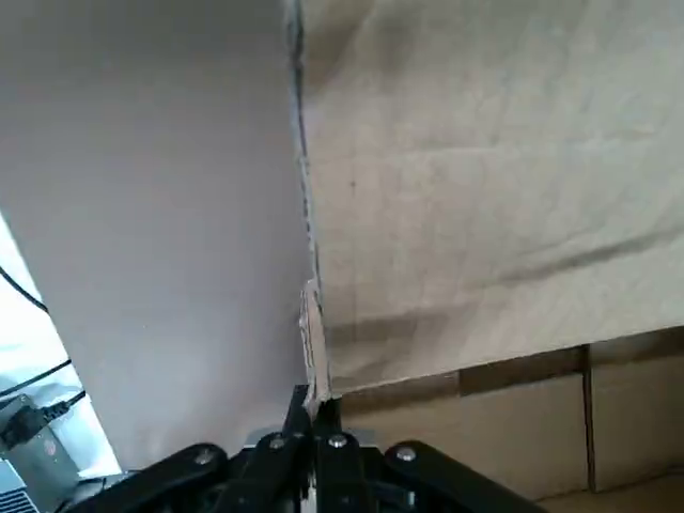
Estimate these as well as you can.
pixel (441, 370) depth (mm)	157
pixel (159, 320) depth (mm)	406
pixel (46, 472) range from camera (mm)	433
